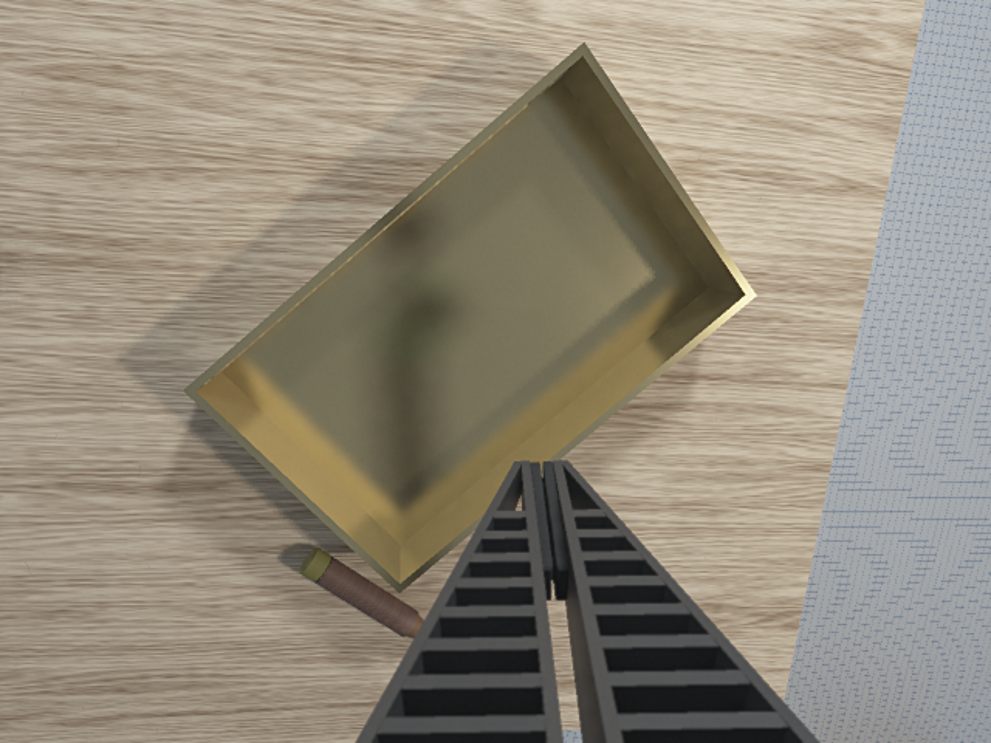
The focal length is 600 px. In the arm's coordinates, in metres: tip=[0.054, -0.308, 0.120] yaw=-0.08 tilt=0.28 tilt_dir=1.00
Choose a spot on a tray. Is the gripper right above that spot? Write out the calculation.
Tray: pixel (479, 325)
Spot straight below the gripper: (463, 334)
Gap right in the image ≈ 0.008 m
Gap up in the image ≈ 0.005 m
Image right, in the arm's axes = (cos(yaw), sin(yaw)) = (cos(-0.08), sin(-0.08)) = (0.997, -0.080)
Image up, in the arm's axes = (-sin(yaw), cos(yaw)) = (0.080, 0.997)
Move = gap right × image right + gap up × image up = 0.008 × (0.997, -0.080) + 0.005 × (0.080, 0.997) = (0.008, 0.004) m
Target = tip + move = (0.054, -0.308) + (0.008, 0.004) = (0.062, -0.304) m
Length of the move = √(0.008² + 0.004²) = 0.009 m
Lined up (within 0.02 m)? 0.009 < 0.02, so yes
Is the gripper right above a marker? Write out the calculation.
Marker: pixel (361, 593)
Spot straight below the gripper: (463, 334)
Gap right in the image ≈ -0.058 m
Gap up in the image ≈ -0.136 m
Image right, in the arm's axes = (cos(yaw), sin(yaw)) = (cos(-0.08), sin(-0.08)) = (0.997, -0.080)
Image up, in the arm's axes = (-sin(yaw), cos(yaw)) = (0.080, 0.997)
Move = gap right × image right + gap up × image up = -0.058 × (0.997, -0.080) + (-0.136) × (0.080, 0.997) = (-0.069, -0.131) m
Target = tip + move = (0.054, -0.308) + (-0.069, -0.131) = (-0.015, -0.439) m
Length of the move = √((-0.069)² + (-0.131)²) = 0.148 m
Lined up (within 0.02 m)? 0.148 ≥ 0.02, so no
